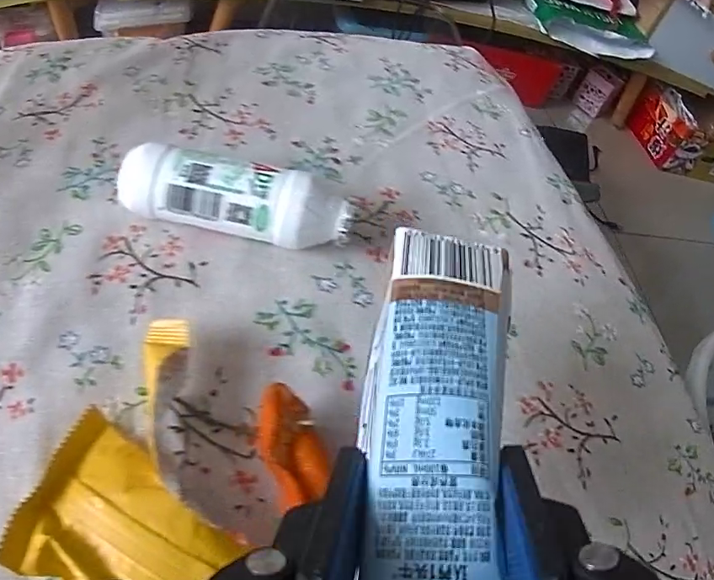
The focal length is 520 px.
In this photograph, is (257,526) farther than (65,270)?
No

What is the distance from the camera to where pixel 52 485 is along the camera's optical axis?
15.8cm

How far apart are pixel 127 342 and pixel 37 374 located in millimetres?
44

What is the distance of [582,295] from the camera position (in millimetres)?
274

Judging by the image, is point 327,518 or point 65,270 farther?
point 65,270

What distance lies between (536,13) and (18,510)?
945 millimetres

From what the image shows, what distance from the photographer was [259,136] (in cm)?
29.6

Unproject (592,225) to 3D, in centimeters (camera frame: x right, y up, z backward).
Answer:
(15.4, 4.5, -31.7)

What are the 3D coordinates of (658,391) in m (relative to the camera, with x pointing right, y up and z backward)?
(0.165, -0.054, -0.246)

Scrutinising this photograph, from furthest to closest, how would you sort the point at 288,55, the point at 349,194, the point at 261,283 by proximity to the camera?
1. the point at 288,55
2. the point at 349,194
3. the point at 261,283

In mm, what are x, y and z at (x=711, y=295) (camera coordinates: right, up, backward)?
(657, 1, -806)

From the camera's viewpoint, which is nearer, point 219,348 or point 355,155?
point 219,348

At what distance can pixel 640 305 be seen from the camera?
28.6 centimetres

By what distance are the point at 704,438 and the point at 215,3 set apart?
0.854m

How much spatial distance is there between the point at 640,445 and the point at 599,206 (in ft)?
2.429

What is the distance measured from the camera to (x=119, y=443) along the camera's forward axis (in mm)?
176

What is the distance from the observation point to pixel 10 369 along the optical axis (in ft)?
0.616

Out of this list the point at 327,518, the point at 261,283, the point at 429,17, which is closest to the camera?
the point at 327,518

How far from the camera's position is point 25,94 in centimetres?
27.9

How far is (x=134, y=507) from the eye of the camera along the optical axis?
155mm

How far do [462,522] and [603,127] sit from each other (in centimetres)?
116.9

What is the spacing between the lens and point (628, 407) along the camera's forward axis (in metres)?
0.237

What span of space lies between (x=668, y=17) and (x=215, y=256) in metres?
0.971
